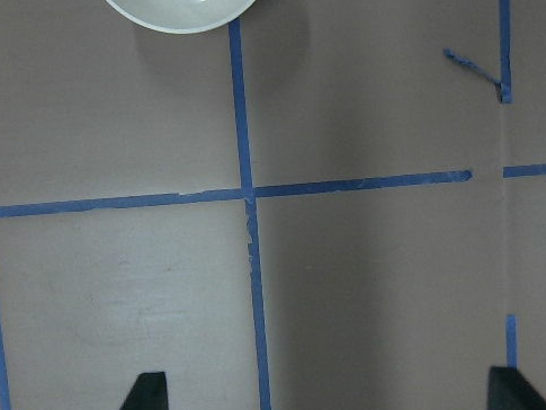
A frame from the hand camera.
Question: How far back from the lens is the spot at (90, 38)?
A) 24 cm B) 45 cm
Answer: B) 45 cm

Question: Estimate the real-world distance between the spot at (349, 61) and the spot at (510, 358).
A) 16 cm B) 65 cm C) 32 cm D) 132 cm
Answer: C) 32 cm

Question: For my depth test, please say which of the spot at (134, 10) and the spot at (95, 163) is the farther object.
A) the spot at (134, 10) B) the spot at (95, 163)
Answer: B) the spot at (95, 163)

Question: What's the depth of the spot at (349, 61) in this frame?
A) 11 cm B) 45 cm C) 22 cm
Answer: B) 45 cm

Question: Estimate how far the spot at (95, 163) lies from the spot at (134, 10) in the physical scene.
A) 8 cm B) 23 cm C) 14 cm
Answer: C) 14 cm

Question: Tell me the distance between the spot at (90, 38) and the spot at (357, 58).
A) 23 cm B) 8 cm C) 13 cm
Answer: A) 23 cm

Question: Where along the depth axis is the spot at (510, 358), counting from the camera?
A) 51 cm B) 25 cm
Answer: A) 51 cm

Question: Find the depth of the spot at (44, 82).
A) 200 cm B) 45 cm C) 74 cm D) 122 cm
Answer: B) 45 cm

